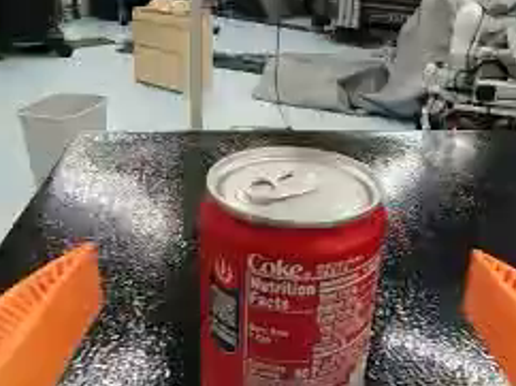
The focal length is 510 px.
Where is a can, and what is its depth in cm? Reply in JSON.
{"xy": [291, 218], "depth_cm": 13.8}
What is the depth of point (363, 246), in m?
0.144
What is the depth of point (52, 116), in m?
2.087
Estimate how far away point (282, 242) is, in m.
0.137
